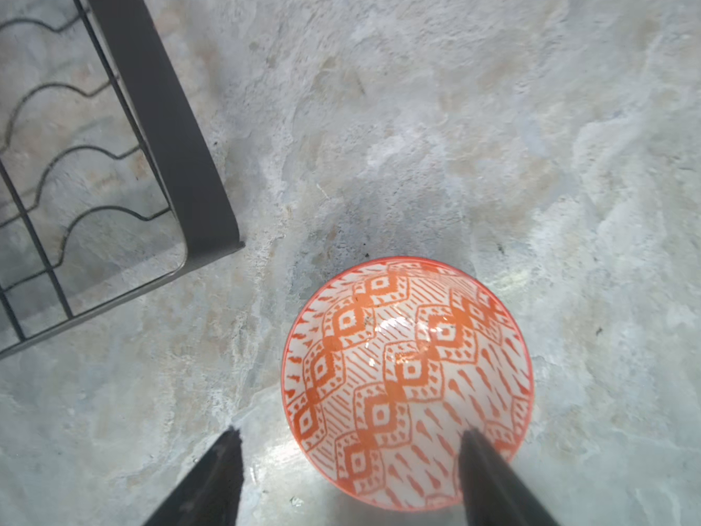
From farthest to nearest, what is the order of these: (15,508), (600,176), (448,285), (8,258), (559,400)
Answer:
(15,508)
(8,258)
(559,400)
(600,176)
(448,285)

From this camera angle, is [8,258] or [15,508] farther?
[15,508]

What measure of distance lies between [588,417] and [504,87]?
0.621ft

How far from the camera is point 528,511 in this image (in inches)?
2.77

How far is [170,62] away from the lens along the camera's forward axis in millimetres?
208

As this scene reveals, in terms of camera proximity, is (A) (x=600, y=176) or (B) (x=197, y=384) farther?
(B) (x=197, y=384)

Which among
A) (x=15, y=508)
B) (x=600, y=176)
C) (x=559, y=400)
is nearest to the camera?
(x=600, y=176)

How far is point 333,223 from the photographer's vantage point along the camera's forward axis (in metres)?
0.215

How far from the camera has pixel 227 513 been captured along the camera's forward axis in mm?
79

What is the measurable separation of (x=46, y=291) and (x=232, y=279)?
13.2 cm

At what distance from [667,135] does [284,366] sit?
0.231 meters

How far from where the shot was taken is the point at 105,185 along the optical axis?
222mm

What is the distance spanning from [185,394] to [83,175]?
0.490 feet

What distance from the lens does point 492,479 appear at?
0.083 m

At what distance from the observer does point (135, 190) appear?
22.0cm

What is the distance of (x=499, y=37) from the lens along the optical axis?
0.619ft

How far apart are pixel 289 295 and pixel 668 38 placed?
0.808 feet

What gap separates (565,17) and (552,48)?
0.051 feet

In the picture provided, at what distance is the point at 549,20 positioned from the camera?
18.5 centimetres

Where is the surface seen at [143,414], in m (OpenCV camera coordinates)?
(-0.145, 0.099, 0.251)

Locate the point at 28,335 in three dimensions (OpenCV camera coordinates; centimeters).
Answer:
(-22.7, 4.7, 25.0)

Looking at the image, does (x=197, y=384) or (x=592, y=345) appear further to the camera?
(x=197, y=384)

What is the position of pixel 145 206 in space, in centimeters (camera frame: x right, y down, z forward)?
(-12.9, -3.4, 22.1)
